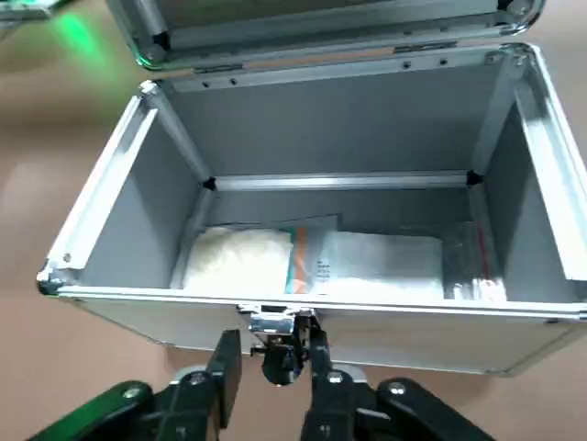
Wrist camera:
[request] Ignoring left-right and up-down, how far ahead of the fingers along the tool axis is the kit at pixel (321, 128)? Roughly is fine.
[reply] about 12 cm
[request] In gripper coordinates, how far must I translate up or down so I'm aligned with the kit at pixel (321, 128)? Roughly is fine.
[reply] up 11 cm
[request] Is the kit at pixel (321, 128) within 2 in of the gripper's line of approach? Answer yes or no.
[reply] no
